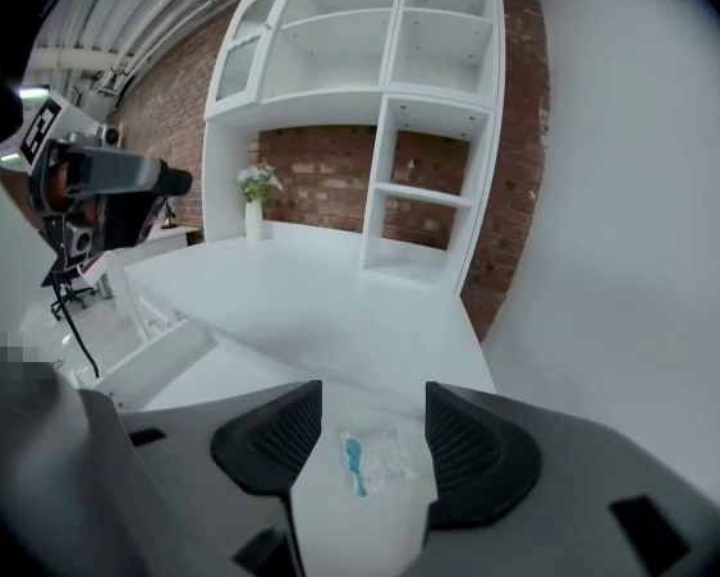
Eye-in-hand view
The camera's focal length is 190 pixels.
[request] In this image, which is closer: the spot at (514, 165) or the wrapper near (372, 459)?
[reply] the wrapper near (372, 459)
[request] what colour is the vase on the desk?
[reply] The vase is white.
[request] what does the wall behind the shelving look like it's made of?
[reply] Brick
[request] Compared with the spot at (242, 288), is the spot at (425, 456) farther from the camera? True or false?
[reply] false
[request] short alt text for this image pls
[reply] Gripper view of a desk with shelves
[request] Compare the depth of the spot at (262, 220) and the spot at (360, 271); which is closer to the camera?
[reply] the spot at (360, 271)
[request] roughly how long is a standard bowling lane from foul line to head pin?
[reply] It's about 60 feet, or roughly 18.3 metres.
